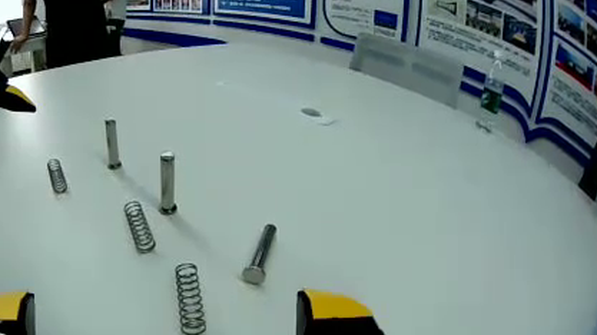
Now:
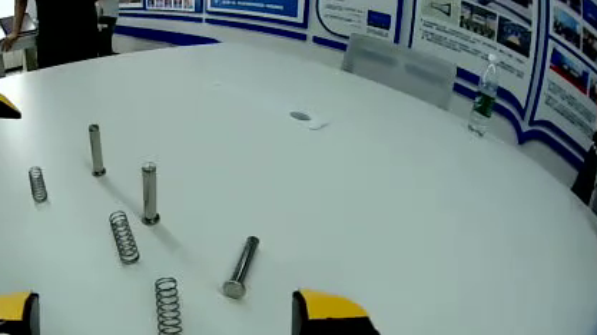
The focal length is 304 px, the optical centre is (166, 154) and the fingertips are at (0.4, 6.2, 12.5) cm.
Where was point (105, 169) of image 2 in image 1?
[120, 162]
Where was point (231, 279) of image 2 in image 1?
[250, 265]
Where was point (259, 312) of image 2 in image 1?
[278, 299]
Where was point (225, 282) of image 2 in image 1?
[244, 268]
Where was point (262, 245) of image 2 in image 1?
[278, 234]
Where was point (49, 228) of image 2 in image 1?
[66, 218]
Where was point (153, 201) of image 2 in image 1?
[171, 191]
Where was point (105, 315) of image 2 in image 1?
[123, 302]
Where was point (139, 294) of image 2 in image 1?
[157, 281]
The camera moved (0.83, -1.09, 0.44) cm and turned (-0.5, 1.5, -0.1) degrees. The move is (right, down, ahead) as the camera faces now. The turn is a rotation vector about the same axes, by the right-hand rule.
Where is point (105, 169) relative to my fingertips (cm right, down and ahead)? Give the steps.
In image 1: (120, 162)
Lens distortion: small
Corrected for the turn = (120, 162) rotated by (0.5, -1.5, 0.1) degrees = (112, 159)
Shift in y = 159 - 169 = -10 px
Pixels from centre = 159 - 154 = 5 px
Depth = (focal length * move down - pixels from centre * move ahead) / shift = (304 * (-1.09) - 5 * 0.44) / (-10) = (-331.36 - 2.2) / (-10) = -333.56 / (-10) = 33.4 cm
Right of the camera = (x - centre x) * depth / focal length = (105 - 166) * 33.4 / 304 = -6.7 cm
Down from the camera = (y - centre y) * depth / focal length = (169 - 154) * 33.4 / 304 = 1.6 cm
Offset = (right, down, depth) - fingertips = (-6.7, 1.6, 33.4) - (0.4, 6.2, 12.5) = (-7.1, -4.6, 20.9) cm
Would the fingertips close on that exact spot? no
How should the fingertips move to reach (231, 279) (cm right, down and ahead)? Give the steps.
In image 1: (250, 265)
Lens distortion: too large to triangulate
Depth: about 20.0 cm
Right of the camera: about 4.6 cm
Down from the camera: about 9.0 cm
Offset = (right, down, depth) - fingertips = (4.6, 9.0, 20.0) - (0.4, 6.2, 12.5) = (4.2, 2.8, 7.5) cm
Would the fingertips close on that exact spot? no
